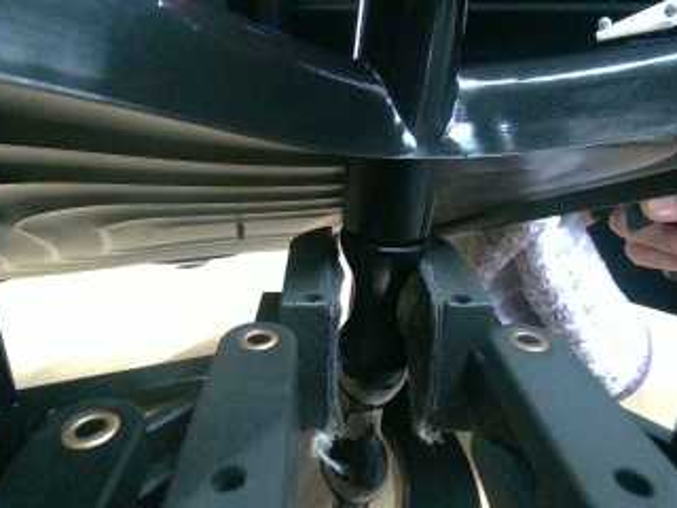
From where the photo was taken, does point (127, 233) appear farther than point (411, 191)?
Yes

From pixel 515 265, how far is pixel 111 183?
22.2cm

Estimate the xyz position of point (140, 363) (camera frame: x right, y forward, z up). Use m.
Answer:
(-0.149, 0.338, -0.082)

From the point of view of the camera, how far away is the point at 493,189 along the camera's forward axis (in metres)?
0.120

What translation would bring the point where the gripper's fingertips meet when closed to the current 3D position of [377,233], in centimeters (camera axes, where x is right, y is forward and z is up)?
(0.1, -2.0, 1.1)

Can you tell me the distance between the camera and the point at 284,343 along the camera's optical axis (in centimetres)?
7.4

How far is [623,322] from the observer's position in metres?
0.255

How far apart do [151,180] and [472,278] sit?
6.1cm

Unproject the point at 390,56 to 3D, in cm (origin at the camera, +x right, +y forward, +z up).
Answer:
(0.8, 7.5, 3.2)

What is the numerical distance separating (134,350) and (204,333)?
0.183 ft

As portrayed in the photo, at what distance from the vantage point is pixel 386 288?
0.097 m

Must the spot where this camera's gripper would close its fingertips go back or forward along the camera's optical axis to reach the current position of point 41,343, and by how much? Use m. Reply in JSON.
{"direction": "forward", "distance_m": 0.238}

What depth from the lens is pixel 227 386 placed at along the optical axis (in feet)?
0.212

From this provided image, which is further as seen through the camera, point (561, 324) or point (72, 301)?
point (72, 301)

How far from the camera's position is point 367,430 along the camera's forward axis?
12.6 centimetres

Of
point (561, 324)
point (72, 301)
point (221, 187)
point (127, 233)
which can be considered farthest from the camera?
point (72, 301)

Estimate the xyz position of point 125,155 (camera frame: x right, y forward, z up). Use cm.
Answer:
(-3.0, 6.4, 1.4)

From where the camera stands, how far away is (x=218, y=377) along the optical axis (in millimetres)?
67

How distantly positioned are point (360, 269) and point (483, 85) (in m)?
0.042

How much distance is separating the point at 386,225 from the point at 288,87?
1.46 inches

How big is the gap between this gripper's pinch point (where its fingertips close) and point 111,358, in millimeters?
298

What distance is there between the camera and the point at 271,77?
6.1 centimetres

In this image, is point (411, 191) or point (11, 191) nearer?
point (11, 191)

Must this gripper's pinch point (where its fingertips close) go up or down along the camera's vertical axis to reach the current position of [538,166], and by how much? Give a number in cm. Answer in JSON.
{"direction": "up", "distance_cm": 2.5}

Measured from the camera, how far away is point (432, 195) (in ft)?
0.304

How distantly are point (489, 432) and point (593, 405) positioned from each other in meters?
0.018

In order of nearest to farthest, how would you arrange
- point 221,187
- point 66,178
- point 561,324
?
1. point 66,178
2. point 221,187
3. point 561,324
